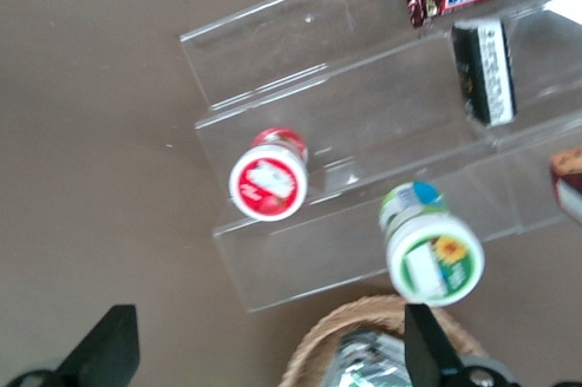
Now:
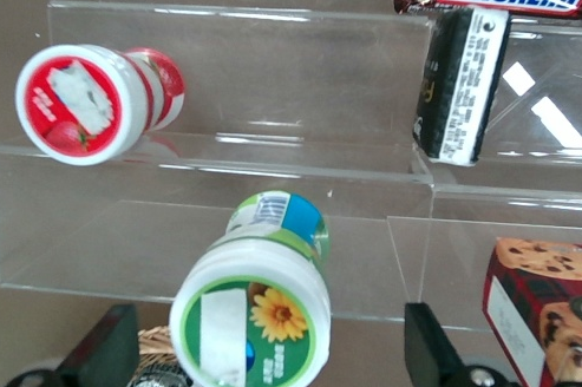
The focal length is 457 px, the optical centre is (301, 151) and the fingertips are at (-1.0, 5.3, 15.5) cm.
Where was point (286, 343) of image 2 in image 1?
[458, 263]
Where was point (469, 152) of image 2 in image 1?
[509, 111]
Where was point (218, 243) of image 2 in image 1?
[395, 228]
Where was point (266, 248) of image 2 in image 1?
[425, 218]
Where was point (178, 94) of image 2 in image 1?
[304, 149]
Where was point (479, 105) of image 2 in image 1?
[504, 81]
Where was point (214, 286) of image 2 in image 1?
[409, 249]
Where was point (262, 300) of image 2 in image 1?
[437, 245]
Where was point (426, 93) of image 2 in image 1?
[466, 86]
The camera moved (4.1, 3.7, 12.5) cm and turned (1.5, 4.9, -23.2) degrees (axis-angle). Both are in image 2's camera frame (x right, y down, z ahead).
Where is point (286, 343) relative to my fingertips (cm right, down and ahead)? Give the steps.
Match in image 1: (458, 263)
Lens distortion: small
With the camera's turn undone = (458, 263) rotated by (-1.5, -4.9, 23.2) degrees = (360, 318)
Disparity in x = 360 - 286 = 74 px
Pixels from centre = 360 - 301 = 59 px
Depth = (focal length × move right - pixels from centre × move ahead) / disparity = (457 × 4.1 - 59 × 12.5) / 74 = (1873.7 - 737.5) / 74 = 1136.2 / 74 = 15.4 cm
Right of the camera = (x - centre x) × depth / focal length = (286 - 301) × 15.4 / 457 = -0.5 cm
Down from the camera = (y - centre y) × depth / focal length = (343 - 151) × 15.4 / 457 = 6.5 cm
Offset = (right, down, depth) - fingertips = (-0.5, 6.5, 15.4) - (-1.0, 5.3, 15.5) = (0.5, 1.2, -0.1) cm
Is that point where the fingertips would close? maybe
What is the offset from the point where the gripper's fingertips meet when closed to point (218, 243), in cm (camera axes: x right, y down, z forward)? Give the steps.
Match in image 1: (395, 228)
Lens distortion: small
With the camera's turn undone = (395, 228) rotated by (-1.5, -4.9, 23.2) degrees = (316, 262)
Disparity in x = 316 - 218 = 98 px
Pixels from centre = 316 - 301 = 15 px
Depth = (focal length × move right - pixels from centre × move ahead) / disparity = (457 × 4.1 - 15 × 12.5) / 98 = (1873.7 - 187.5) / 98 = 1686.2 / 98 = 17.2 cm
Right of the camera = (x - centre x) × depth / focal length = (218 - 301) × 17.2 / 457 = -3.1 cm
Down from the camera = (y - centre y) × depth / focal length = (243 - 151) × 17.2 / 457 = 3.5 cm
Offset = (right, down, depth) - fingertips = (-3.1, 3.5, 17.2) - (-1.0, 5.3, 15.5) = (-2.1, -1.8, 1.7) cm
Is that point where the fingertips would close? no
